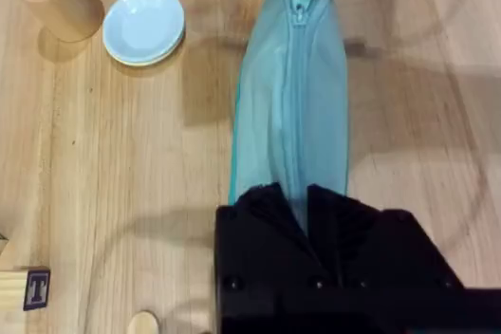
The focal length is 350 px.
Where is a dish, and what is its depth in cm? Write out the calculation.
Position in the image: (143, 27)
Opposite edges: (102, 29), (184, 29)
Size in the image = 184 - 102 = 82 px
Actual size ~ 7.9 cm
Distance = focal length * actual size / size in the image = 350 * 7.9 / 82 = 33.7 cm
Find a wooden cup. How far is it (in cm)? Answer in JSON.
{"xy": [65, 12], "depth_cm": 31.0}
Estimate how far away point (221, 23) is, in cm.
32.5
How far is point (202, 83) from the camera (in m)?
0.311
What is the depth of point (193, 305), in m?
0.263
